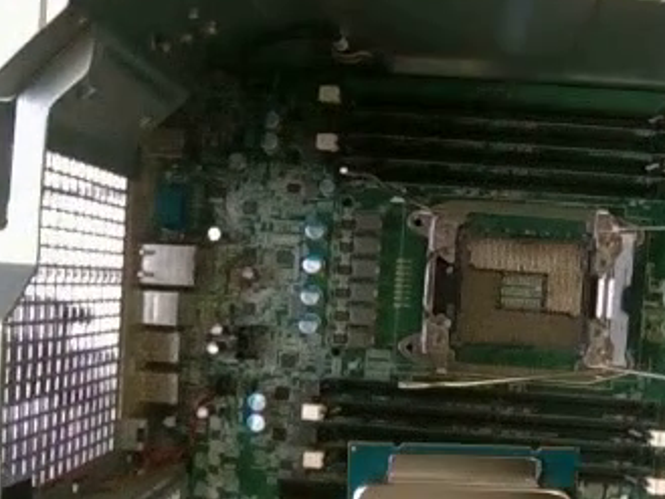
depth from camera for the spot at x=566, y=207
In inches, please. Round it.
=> 14 in
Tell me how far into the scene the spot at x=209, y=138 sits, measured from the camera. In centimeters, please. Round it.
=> 37 cm
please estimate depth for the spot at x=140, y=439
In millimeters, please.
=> 342 mm
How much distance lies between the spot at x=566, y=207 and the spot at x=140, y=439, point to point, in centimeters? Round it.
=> 21 cm
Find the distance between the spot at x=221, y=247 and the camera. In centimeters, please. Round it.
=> 37 cm
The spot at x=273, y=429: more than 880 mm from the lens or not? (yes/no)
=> no
